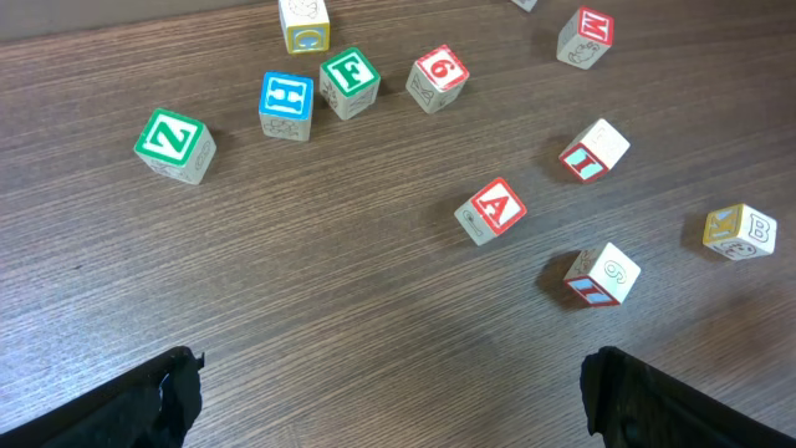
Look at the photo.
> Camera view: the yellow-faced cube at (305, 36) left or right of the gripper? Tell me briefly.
Hmm, left.
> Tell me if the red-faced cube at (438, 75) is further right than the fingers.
Yes.
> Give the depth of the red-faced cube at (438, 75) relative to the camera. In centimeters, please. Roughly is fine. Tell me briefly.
Estimated at 27 centimetres.
